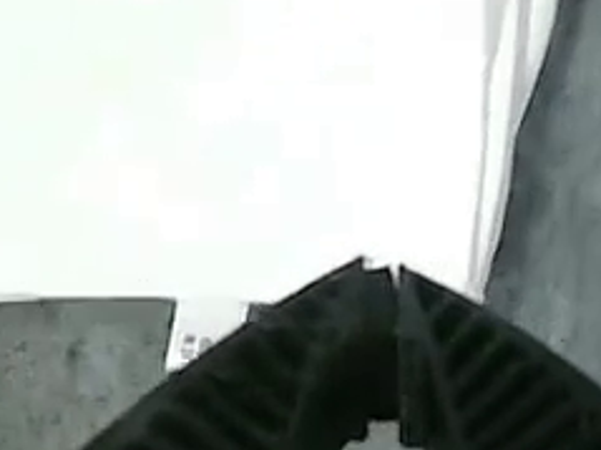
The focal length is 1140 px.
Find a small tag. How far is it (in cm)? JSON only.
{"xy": [197, 318], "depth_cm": 24.8}
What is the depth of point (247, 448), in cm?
10.0
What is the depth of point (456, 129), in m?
0.242
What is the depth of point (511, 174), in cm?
24.8
